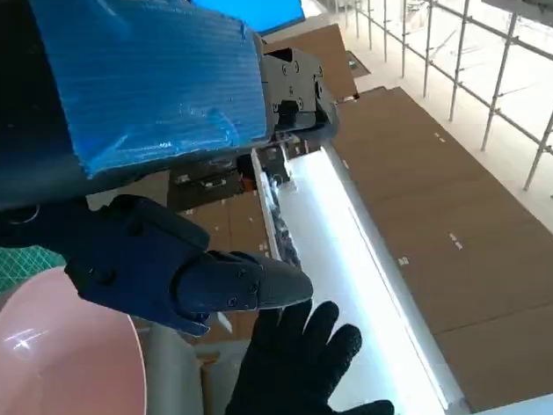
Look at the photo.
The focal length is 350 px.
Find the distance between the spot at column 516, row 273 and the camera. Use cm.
182.2 centimeters
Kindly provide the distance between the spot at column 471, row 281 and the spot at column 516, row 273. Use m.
0.229 meters
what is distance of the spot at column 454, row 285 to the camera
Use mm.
1868 millimeters
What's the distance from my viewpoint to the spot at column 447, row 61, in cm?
370.2 centimeters
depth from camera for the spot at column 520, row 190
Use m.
2.624 meters
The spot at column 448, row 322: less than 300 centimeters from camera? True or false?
True
